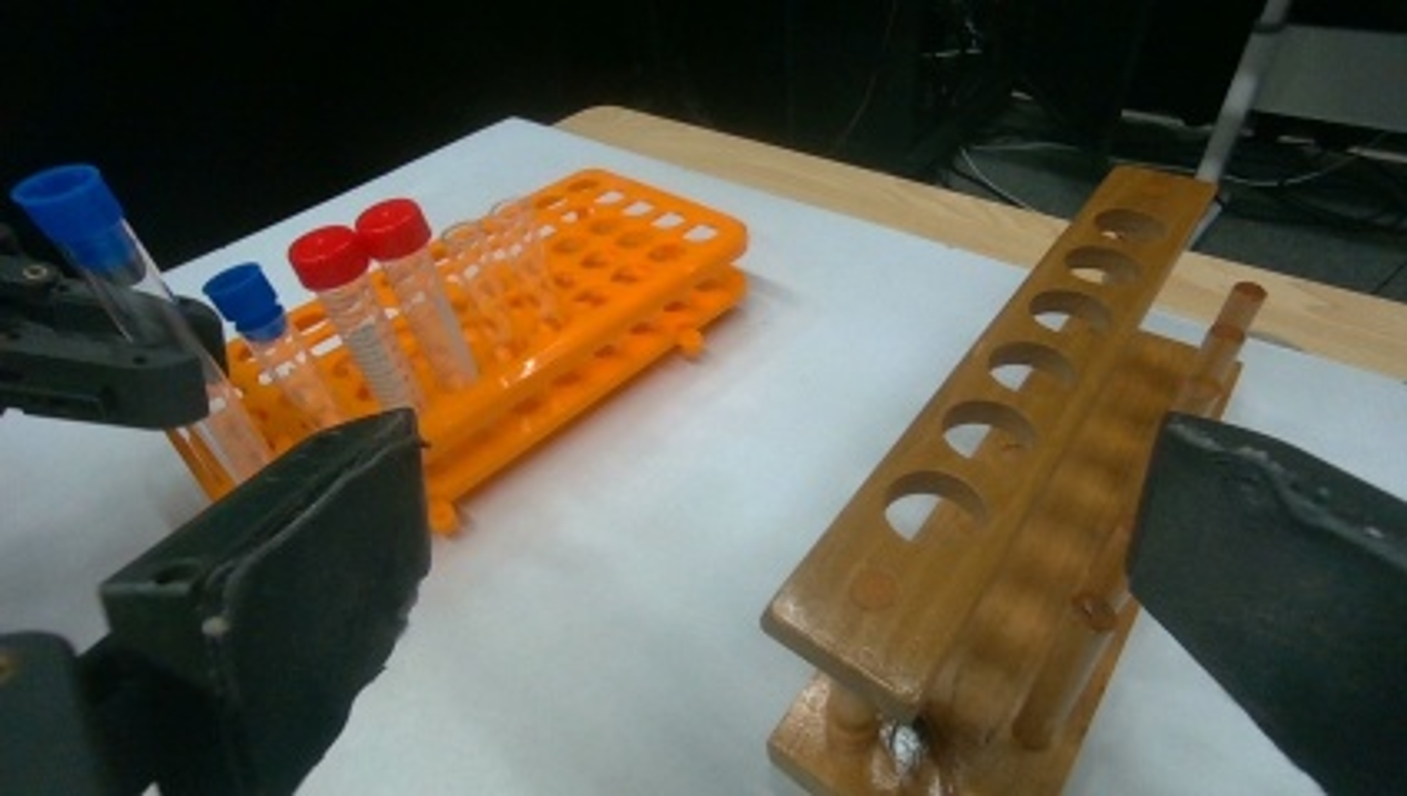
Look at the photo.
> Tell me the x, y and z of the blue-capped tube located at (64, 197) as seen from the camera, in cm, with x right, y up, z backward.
(-15.3, 4.8, -17.2)
